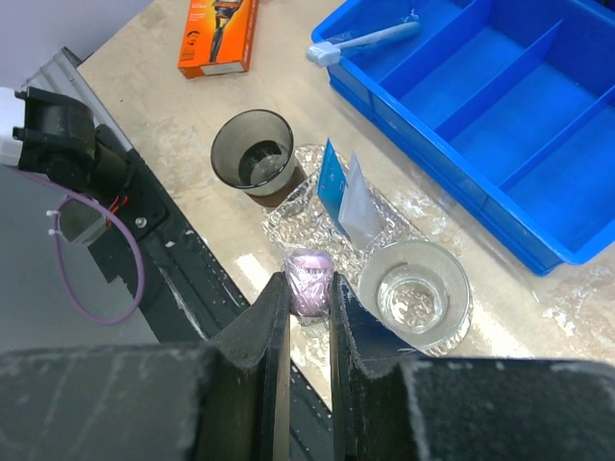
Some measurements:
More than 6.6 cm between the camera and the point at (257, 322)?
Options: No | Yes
Yes

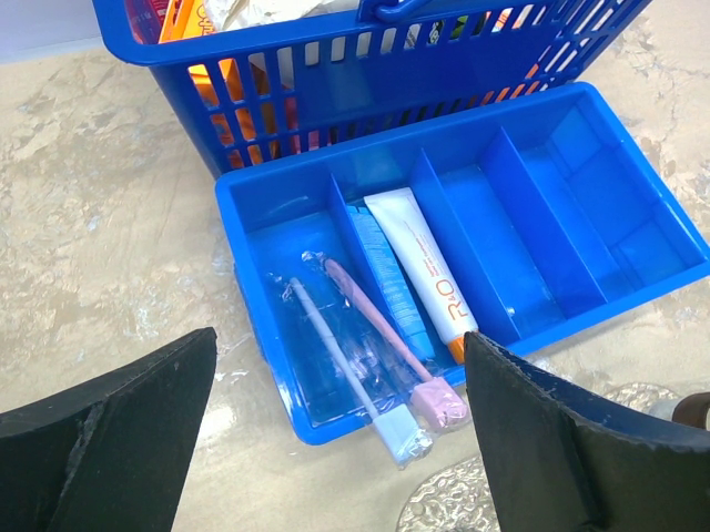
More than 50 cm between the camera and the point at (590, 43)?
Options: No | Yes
No

